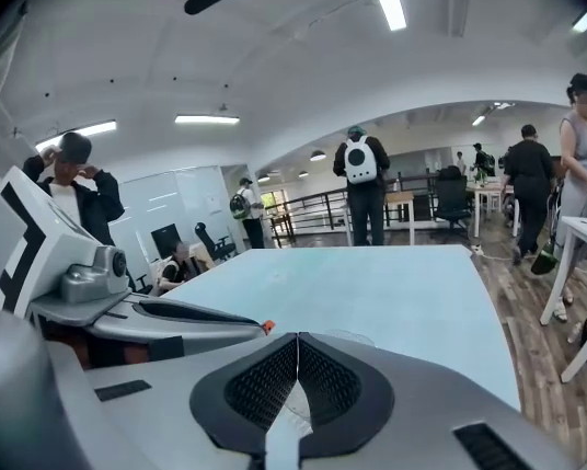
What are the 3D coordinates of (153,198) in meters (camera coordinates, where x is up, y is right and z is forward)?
(0.715, -2.593, 2.582)

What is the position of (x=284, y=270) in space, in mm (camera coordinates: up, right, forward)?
(-141, -38, 655)

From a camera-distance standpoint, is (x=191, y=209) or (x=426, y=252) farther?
(x=191, y=209)

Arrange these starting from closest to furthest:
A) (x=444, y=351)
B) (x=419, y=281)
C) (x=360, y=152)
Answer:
(x=444, y=351) < (x=419, y=281) < (x=360, y=152)

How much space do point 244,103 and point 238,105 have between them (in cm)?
15.0

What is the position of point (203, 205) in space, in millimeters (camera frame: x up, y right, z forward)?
(644, -1905, 3283)

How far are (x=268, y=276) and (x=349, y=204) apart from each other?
63.20 inches

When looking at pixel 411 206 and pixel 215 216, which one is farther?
pixel 215 216

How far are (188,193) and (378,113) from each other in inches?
149.56

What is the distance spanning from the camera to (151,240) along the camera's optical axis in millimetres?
2519

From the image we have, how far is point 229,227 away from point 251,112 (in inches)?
110.98

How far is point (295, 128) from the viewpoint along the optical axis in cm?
326.1

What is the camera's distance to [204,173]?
3.310 m

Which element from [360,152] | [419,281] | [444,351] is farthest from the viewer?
[360,152]

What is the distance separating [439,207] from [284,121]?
11.289ft

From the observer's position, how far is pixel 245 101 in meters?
3.064

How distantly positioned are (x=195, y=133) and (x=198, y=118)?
1222 mm

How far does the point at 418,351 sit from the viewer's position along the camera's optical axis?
18.4 centimetres

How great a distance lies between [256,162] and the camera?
165.62 inches

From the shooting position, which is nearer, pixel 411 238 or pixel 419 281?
pixel 419 281

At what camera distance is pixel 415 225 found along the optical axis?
8.299ft

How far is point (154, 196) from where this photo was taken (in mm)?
2594

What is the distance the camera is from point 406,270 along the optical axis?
407mm
